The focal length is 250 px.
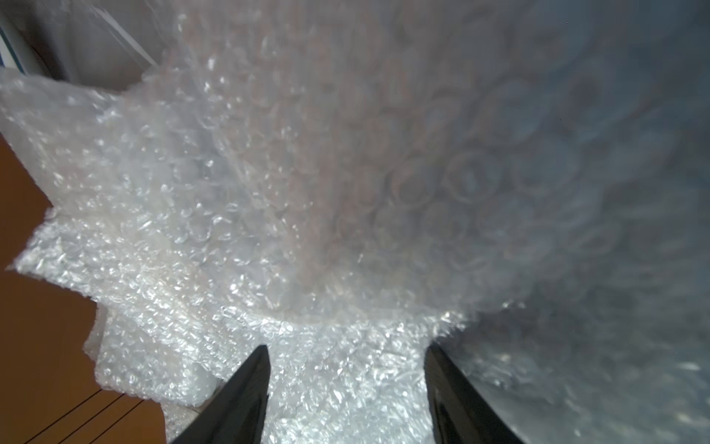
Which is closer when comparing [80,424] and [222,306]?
[222,306]

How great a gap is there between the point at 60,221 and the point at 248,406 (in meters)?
0.159

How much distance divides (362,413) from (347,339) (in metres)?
0.044

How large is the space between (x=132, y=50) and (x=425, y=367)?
20.9cm

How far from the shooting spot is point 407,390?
0.110 meters

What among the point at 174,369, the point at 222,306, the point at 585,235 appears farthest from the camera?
the point at 174,369

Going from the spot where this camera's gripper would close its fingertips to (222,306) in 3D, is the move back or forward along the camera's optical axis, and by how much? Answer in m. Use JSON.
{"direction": "forward", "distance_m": 0.038}

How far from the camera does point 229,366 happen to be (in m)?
0.153

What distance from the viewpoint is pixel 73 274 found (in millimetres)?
155

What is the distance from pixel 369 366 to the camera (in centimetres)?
11.2

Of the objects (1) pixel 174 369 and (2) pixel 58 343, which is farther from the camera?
(2) pixel 58 343

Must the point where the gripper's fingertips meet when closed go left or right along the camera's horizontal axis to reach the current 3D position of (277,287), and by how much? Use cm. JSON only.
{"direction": "left", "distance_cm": 3.3}

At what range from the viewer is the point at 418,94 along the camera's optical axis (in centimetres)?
7.0

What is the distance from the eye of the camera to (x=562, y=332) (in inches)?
2.83

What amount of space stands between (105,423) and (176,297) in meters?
0.600

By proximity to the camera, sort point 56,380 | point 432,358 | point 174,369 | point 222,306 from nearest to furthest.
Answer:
1. point 432,358
2. point 222,306
3. point 174,369
4. point 56,380

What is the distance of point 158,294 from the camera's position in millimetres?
146

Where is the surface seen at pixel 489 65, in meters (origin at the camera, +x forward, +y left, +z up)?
(0.061, -0.035, 0.035)

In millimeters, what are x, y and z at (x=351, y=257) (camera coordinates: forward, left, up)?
(98, -2, -15)

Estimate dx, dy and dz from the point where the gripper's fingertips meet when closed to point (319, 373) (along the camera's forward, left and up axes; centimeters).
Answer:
(3.3, 1.5, -2.4)

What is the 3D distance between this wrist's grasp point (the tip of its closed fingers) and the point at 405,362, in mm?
26

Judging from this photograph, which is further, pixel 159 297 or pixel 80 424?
pixel 80 424

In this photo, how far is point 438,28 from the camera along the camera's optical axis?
0.063 metres

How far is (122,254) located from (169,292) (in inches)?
1.32

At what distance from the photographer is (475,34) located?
2.36 inches

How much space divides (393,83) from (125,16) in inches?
6.11

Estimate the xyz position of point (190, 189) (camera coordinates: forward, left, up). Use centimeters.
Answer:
(10.7, 6.8, 1.1)
